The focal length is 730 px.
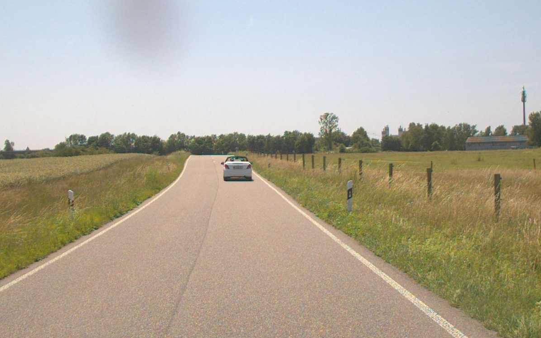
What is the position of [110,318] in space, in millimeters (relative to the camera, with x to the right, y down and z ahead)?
(-1620, 1441, 7438)

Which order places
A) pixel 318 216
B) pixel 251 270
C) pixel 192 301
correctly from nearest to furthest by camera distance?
pixel 192 301 → pixel 251 270 → pixel 318 216

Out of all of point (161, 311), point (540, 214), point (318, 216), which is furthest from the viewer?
point (318, 216)

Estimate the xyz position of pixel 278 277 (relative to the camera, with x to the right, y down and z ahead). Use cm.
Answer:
(11, 138, 981)

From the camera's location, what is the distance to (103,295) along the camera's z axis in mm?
8860

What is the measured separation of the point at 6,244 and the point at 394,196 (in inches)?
463

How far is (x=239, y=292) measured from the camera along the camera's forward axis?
860 centimetres

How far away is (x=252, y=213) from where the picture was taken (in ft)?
68.5

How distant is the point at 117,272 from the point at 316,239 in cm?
505

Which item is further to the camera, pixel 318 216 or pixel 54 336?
pixel 318 216

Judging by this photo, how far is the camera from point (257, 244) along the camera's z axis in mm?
13544

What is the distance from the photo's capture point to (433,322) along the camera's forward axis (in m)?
6.99

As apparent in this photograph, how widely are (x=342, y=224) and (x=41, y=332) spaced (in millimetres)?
10383

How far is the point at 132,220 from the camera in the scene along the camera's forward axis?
2054 cm

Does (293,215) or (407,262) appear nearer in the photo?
(407,262)

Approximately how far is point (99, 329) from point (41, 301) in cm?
212

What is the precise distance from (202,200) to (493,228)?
49.4ft

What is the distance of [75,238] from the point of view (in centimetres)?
1602

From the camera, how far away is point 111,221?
20.5 meters

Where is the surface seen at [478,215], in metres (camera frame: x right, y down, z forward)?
(4.40, 0.95, 15.49)

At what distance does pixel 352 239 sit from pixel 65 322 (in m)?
8.06

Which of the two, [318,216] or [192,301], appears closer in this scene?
[192,301]

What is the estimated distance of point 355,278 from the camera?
31.6ft
